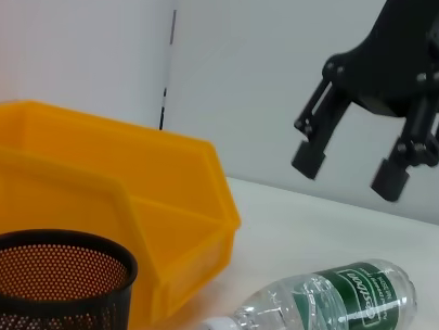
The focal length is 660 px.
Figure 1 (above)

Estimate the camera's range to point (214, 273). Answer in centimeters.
51.6
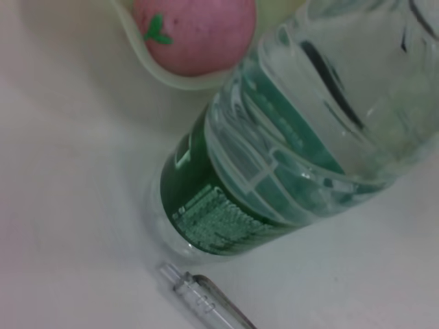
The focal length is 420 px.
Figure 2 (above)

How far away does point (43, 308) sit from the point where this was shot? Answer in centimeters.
17.5
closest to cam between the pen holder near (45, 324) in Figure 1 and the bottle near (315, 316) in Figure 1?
pen holder
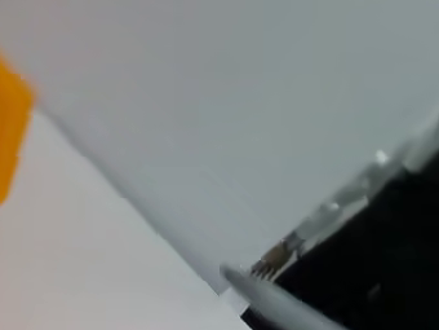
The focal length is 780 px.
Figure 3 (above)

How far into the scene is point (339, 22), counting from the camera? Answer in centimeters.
77.9
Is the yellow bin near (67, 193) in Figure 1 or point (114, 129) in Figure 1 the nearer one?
yellow bin near (67, 193) in Figure 1
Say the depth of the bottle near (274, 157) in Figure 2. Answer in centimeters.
12.1
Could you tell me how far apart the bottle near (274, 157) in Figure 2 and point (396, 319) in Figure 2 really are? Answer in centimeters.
17.6
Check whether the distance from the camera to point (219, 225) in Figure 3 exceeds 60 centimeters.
yes
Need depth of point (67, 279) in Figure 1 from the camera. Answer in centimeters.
36.6
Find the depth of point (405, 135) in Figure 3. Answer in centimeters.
78.7
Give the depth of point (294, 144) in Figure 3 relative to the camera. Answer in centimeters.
81.0
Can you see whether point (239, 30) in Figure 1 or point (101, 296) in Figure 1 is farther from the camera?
point (239, 30) in Figure 1
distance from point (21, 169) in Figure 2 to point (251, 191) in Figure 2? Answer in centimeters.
11.6
